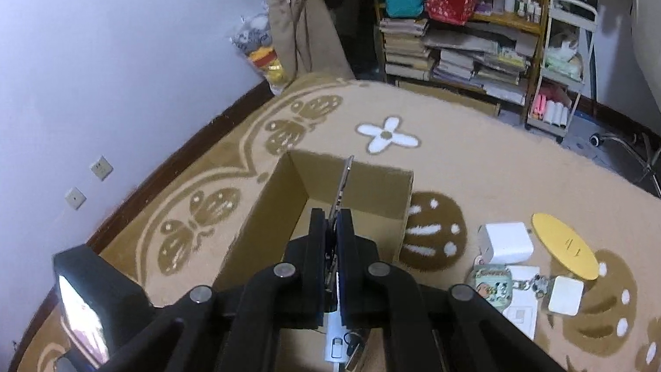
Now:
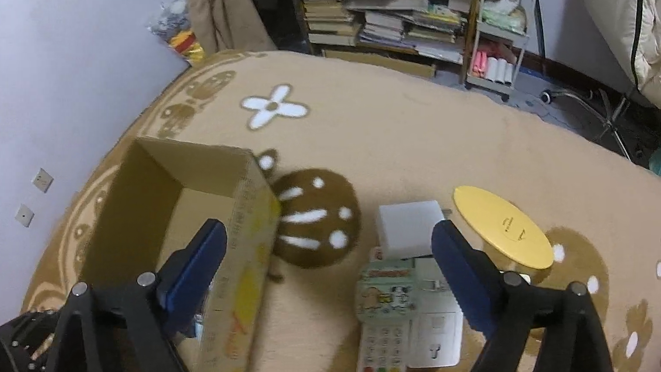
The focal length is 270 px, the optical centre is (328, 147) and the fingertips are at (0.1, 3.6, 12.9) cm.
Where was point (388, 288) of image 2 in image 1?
[494, 283]
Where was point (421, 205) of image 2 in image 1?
[514, 224]
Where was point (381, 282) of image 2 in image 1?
[489, 279]
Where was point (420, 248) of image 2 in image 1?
[514, 256]
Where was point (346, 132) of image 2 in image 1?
[451, 163]
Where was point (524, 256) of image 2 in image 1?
[579, 269]
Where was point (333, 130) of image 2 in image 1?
[442, 161]
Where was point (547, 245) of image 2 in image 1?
[595, 262]
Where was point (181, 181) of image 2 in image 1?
[309, 192]
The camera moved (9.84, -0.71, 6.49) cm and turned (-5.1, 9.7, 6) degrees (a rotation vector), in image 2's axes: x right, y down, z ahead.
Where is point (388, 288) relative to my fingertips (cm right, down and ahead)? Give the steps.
In image 1: (494, 283)
Lens distortion: too large to triangulate
Depth ≈ 19.0 cm
Right of the camera ≈ 4.8 cm
Down from the camera ≈ 11.2 cm
From the fingertips = (right, down, depth) - fingertips = (4.8, 11.2, 19.0) - (0.1, 3.6, 12.9) = (4.7, 7.6, 6.1) cm
Is that point where the fingertips would close? no
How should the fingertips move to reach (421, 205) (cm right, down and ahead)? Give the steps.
In image 1: (514, 224)
Lens distortion: too large to triangulate
Depth ≈ 24.3 cm
Right of the camera ≈ 8.9 cm
Down from the camera ≈ 5.5 cm
From the fingertips = (right, down, depth) - fingertips = (8.9, 5.5, 24.3) - (0.1, 3.6, 12.9) = (8.8, 1.9, 11.4) cm
Is that point where the fingertips would close? no
